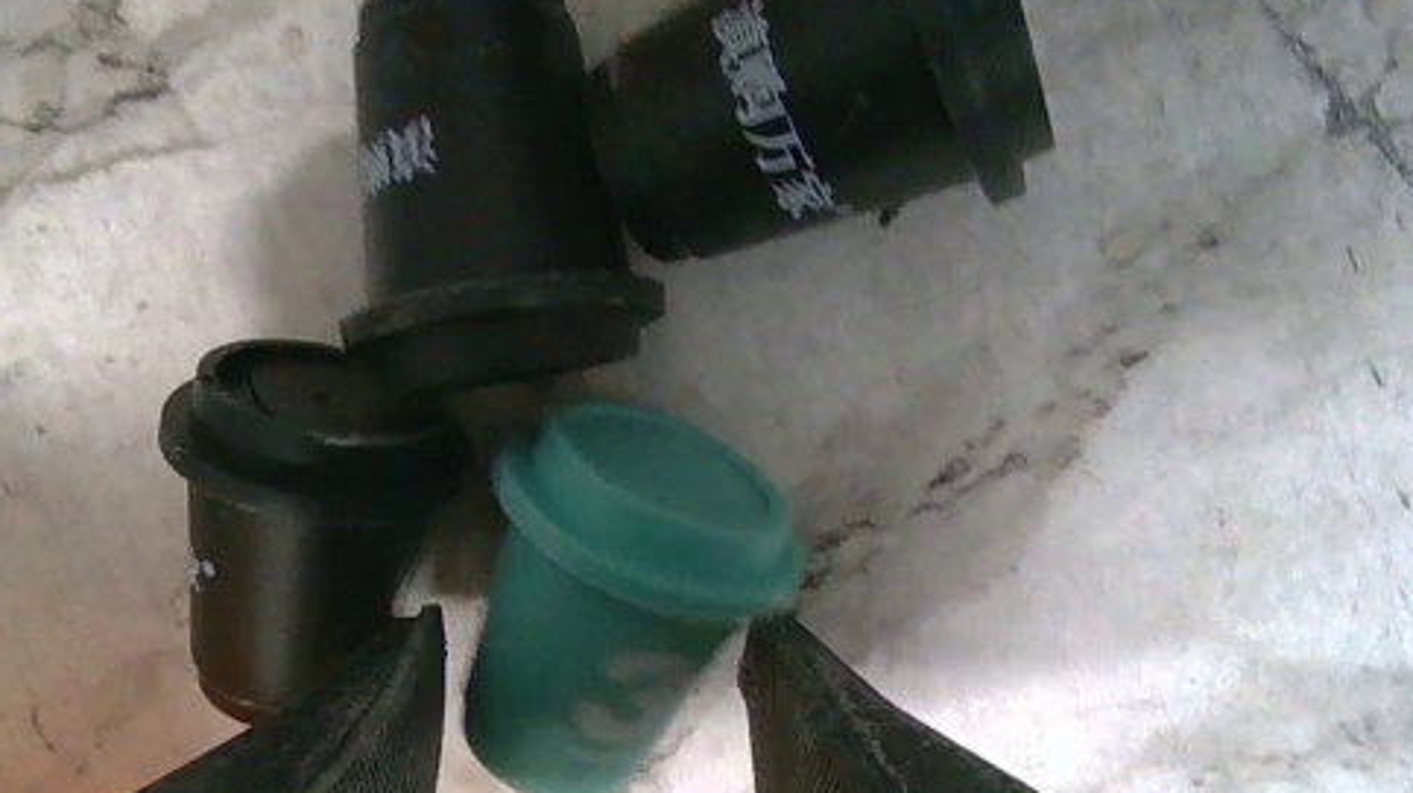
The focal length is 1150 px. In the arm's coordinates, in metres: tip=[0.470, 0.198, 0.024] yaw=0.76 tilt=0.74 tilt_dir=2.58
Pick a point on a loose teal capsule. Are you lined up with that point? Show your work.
Loose teal capsule: pixel (609, 586)
Going straight down, the gripper lands at: (567, 645)
Error right in the image ~ 0.011 m
Error up in the image ~ 0.014 m
Image right, in the arm's axes = (cos(yaw), sin(yaw)) = (cos(0.76), sin(0.76)) = (0.725, 0.689)
Image up, in the arm's axes = (-sin(yaw), cos(yaw)) = (-0.689, 0.725)
Move = error right * image right + error up * image up = 0.011 * (0.725, 0.689) + 0.014 * (-0.689, 0.725) = (-0.002, 0.018) m
New position = tip + move = (0.470, 0.198) + (-0.002, 0.018) = (0.468, 0.216) m
Length of the move = sqrt((-0.002)**2 + 0.018**2) = 0.018 m
Lined up (within 0.02 m)? 0.018 < 0.02, so yes
